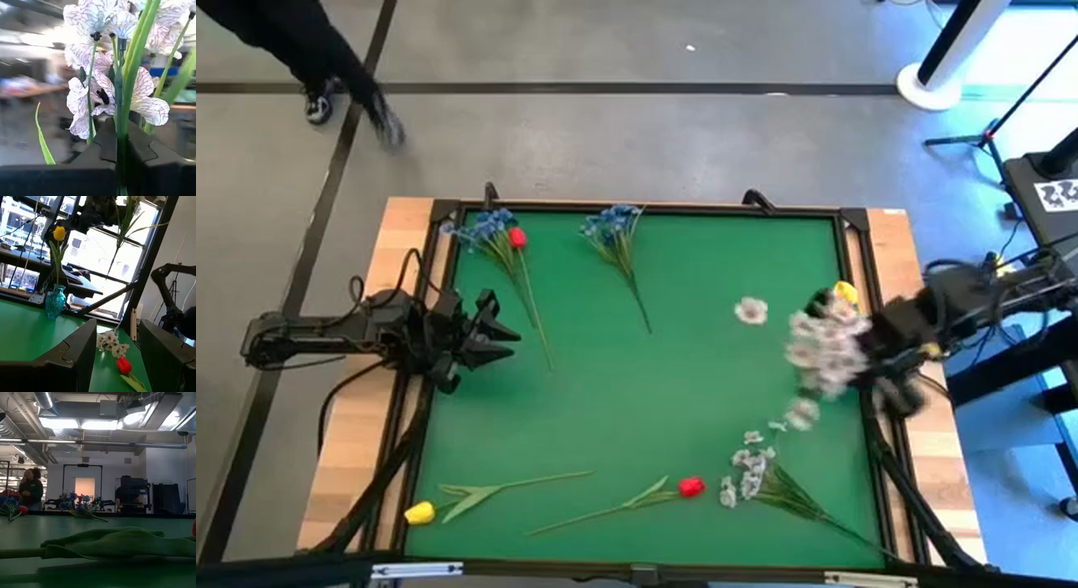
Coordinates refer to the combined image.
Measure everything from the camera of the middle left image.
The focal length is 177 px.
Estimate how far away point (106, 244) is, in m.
3.389
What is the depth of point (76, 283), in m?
1.144
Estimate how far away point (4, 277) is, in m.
1.125
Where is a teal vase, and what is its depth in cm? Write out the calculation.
Location: (56, 302)
Edge pixels: (45, 300), (65, 303)
Apparent span = √((65 - 45)² + (303 - 300)²) = 20 px
Actual span ≈ 8.1 cm
Distance from the camera = focal length × actual span / apparent span = 177 × 8.1 / 20 = 71.7 cm
